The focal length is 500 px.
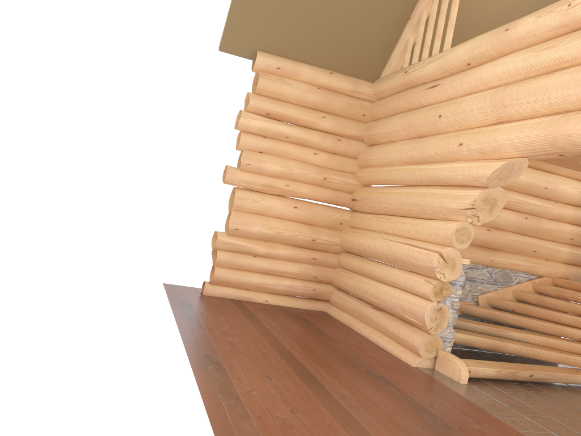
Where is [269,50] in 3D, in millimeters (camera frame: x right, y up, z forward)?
(-373, 2941, 8827)

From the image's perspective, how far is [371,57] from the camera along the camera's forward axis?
30.0 feet

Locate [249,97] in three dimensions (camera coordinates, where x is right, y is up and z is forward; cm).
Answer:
(-74, 216, 900)

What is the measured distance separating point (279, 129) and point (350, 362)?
14.4 ft

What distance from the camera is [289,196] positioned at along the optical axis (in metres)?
9.26

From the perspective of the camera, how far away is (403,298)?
7.10 m

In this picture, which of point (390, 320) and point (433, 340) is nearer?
point (433, 340)

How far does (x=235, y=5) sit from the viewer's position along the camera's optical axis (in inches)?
325

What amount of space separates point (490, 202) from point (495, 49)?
192 centimetres

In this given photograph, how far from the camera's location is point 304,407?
14.5 ft

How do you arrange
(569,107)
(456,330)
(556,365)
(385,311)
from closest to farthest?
(569,107) < (456,330) < (385,311) < (556,365)

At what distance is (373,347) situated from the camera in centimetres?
723

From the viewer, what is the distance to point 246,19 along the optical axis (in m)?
8.43

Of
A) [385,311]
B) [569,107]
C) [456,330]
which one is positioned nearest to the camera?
[569,107]

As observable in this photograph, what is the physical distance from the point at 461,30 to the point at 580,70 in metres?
4.51

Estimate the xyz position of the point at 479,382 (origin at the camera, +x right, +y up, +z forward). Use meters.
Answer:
(2.39, -2.09, 6.39)

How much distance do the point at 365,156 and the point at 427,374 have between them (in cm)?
420

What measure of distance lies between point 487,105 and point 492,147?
1.92 ft

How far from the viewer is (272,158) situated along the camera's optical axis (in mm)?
8978

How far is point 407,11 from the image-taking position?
28.3ft

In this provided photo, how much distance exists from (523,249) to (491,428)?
4.41 metres

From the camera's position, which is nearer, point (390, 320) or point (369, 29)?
point (390, 320)
